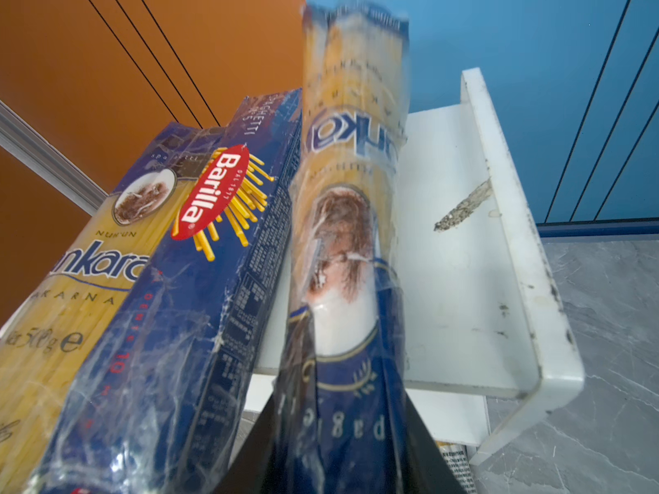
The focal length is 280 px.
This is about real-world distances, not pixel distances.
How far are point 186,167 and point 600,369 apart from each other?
0.536 meters

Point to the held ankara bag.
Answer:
[347, 240]

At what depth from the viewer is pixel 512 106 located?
1.137 ft

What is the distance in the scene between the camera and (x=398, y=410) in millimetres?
72

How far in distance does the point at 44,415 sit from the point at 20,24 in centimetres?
54.8

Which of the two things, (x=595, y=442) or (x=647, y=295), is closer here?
(x=595, y=442)

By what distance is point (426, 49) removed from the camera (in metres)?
0.319

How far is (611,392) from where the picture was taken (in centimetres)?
33.4

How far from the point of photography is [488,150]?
0.141 metres

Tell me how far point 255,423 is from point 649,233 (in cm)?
65.0

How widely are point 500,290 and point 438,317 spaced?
0.100 feet

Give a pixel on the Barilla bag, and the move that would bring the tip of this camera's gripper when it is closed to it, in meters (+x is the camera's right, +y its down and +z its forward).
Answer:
(197,299), offset (-0.062, -0.028, 0.025)

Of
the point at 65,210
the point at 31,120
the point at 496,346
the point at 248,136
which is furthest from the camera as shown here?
the point at 65,210

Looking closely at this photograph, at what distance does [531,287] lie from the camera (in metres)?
0.095

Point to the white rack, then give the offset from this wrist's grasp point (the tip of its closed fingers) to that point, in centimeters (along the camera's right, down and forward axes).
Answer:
[449, 265], offset (5.6, -4.0, 4.2)

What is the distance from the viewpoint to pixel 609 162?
1.222 ft

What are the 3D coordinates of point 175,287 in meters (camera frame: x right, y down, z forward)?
(-0.067, 0.016, 0.125)

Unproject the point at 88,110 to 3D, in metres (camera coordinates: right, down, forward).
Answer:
(-0.414, -0.222, 0.499)

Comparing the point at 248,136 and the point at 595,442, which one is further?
the point at 595,442

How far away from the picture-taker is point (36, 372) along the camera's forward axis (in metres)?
0.142
